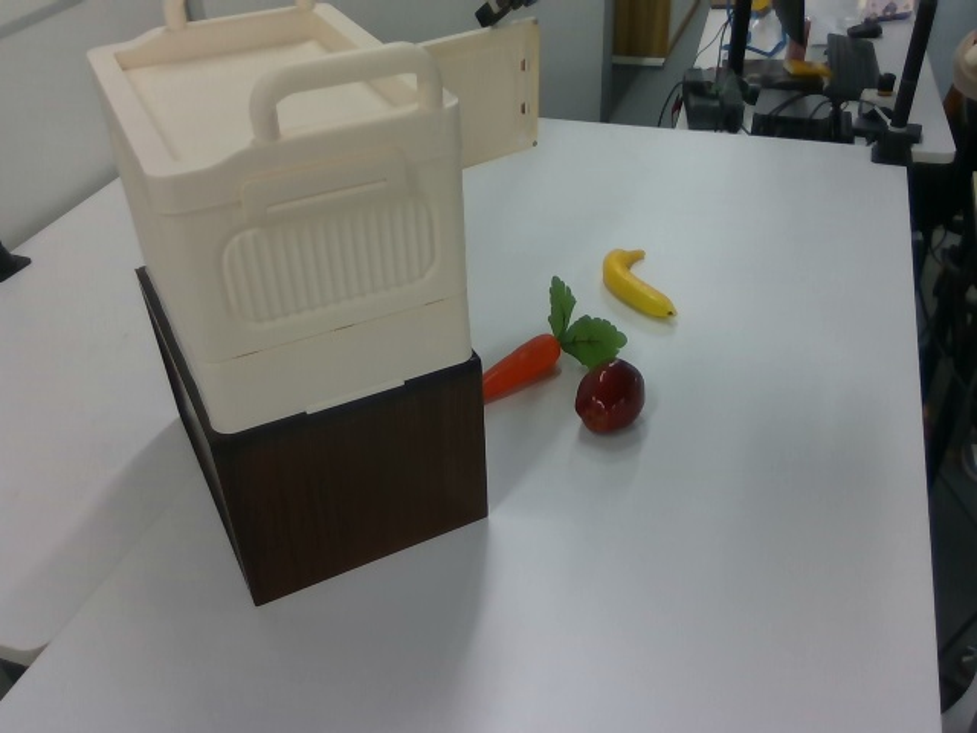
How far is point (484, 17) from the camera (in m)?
1.068
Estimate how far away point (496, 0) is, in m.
1.052
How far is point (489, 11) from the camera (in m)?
1.062
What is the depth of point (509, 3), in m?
1.045
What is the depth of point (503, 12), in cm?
106.4
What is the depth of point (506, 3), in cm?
103.3
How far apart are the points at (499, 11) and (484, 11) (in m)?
0.018
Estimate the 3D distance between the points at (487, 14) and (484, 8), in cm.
0.8
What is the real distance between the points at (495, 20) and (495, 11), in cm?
1.6
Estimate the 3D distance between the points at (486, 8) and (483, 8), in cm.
0.4
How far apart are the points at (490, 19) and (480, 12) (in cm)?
1.4
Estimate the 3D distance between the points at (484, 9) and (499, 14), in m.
0.018
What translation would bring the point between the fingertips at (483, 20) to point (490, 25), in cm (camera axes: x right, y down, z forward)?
0.9, 0.7, -0.4
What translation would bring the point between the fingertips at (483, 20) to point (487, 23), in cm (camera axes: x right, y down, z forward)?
0.5, 0.7, -0.9
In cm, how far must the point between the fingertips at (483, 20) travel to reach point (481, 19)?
1.3
